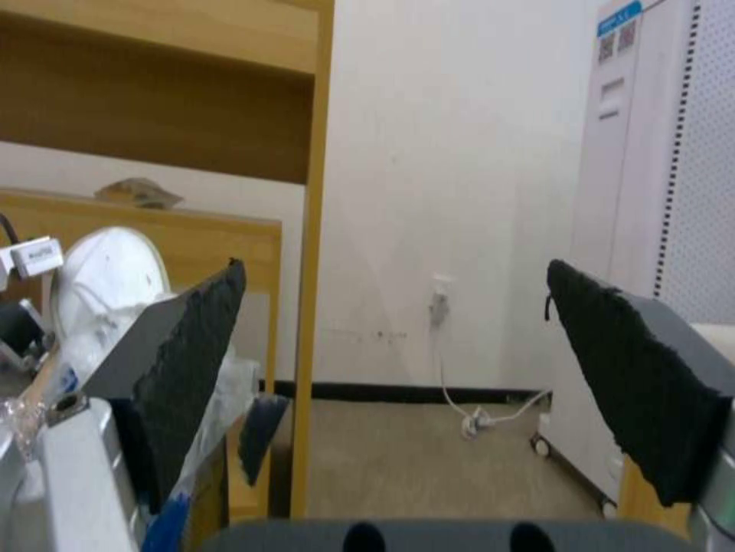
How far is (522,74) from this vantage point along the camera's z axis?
1.444 metres

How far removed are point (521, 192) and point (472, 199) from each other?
0.225 meters

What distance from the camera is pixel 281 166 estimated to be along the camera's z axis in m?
0.937

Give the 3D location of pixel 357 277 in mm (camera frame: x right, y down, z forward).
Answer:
(-39, 16, 1374)

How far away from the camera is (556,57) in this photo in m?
1.470

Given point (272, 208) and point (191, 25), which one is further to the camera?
point (272, 208)

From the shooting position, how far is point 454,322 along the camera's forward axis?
1471 millimetres

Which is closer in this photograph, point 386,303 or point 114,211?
point 114,211

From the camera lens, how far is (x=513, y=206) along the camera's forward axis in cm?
149.1

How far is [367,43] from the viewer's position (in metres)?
1.308

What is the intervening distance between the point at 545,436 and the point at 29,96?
60.35 inches

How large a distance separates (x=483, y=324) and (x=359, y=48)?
3.038ft

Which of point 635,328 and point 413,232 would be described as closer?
point 635,328

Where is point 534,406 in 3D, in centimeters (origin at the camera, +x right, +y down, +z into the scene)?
(70.4, 43.3, 155.8)

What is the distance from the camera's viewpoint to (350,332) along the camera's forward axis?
1386 mm

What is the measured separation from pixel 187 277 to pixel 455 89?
1.121 meters

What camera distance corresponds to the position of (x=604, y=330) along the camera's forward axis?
3.84 inches
